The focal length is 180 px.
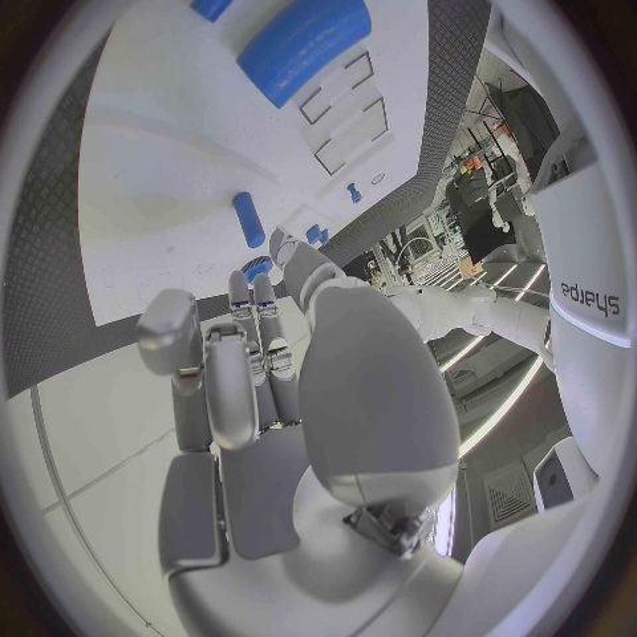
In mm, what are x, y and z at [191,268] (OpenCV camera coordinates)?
(-150, -49, 189)

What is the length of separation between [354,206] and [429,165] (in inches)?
6.89

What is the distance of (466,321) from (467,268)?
137.85 inches

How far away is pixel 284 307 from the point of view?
1255mm

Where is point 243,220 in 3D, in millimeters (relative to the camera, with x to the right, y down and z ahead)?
(-57, -64, 133)

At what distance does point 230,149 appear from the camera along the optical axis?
98 mm

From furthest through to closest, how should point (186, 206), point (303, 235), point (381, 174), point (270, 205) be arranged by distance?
point (303, 235) → point (381, 174) → point (270, 205) → point (186, 206)

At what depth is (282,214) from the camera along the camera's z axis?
0.20 meters

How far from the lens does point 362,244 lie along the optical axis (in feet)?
1.85

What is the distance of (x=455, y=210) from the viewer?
4.459 ft

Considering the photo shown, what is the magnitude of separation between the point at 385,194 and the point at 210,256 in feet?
0.99

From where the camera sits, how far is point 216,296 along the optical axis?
32.3 cm

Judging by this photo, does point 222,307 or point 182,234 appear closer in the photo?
point 182,234

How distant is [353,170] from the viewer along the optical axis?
0.19 meters

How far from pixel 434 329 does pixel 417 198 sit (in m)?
0.29

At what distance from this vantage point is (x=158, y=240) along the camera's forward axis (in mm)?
118

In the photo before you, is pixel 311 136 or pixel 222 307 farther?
pixel 222 307

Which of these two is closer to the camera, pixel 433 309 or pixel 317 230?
pixel 317 230

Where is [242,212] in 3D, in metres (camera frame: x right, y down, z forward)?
(-0.059, -0.070, 0.133)

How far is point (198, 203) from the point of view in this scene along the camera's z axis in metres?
0.12

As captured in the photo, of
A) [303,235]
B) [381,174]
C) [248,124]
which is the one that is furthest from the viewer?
[303,235]

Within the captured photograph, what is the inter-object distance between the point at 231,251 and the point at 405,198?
0.40 m

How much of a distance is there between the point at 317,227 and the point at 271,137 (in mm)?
168
